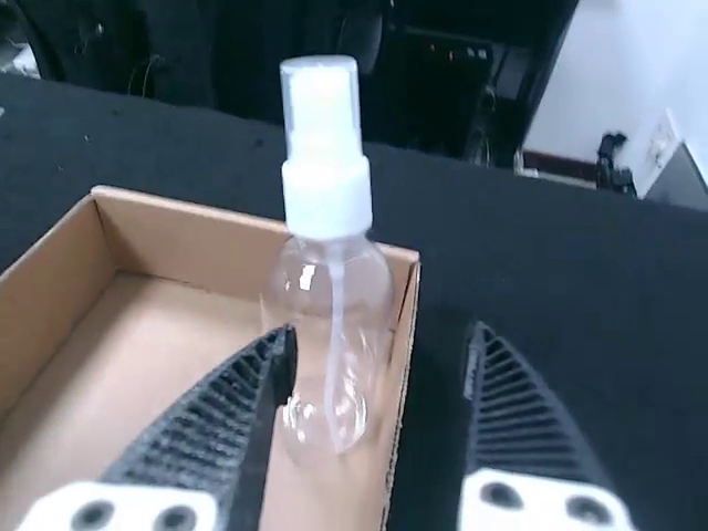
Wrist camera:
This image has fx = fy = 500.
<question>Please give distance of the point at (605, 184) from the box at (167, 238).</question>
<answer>Close to 128.3 cm.</answer>
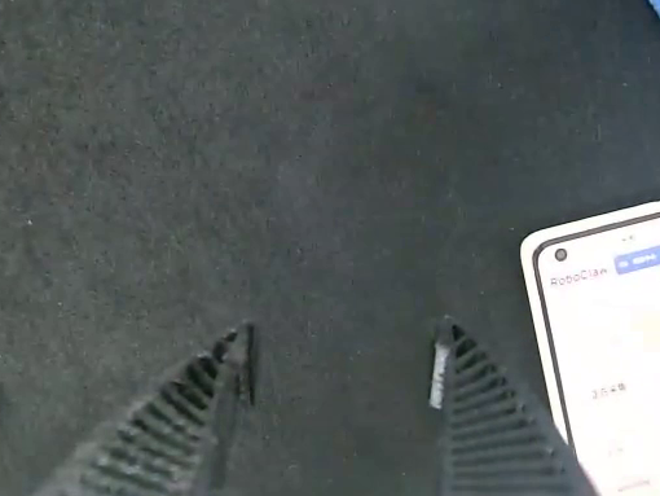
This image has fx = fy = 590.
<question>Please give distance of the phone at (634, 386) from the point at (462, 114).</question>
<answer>Close to 12.6 cm.</answer>
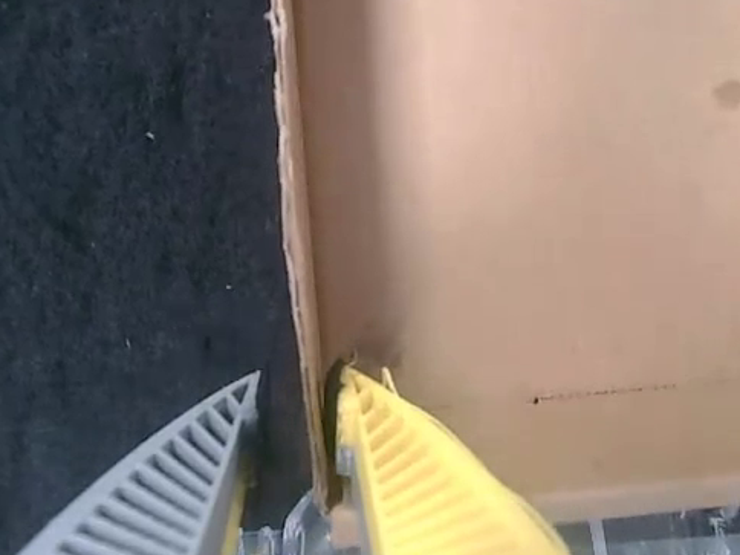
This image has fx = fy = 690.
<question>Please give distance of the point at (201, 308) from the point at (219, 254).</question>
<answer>Close to 1.3 cm.</answer>
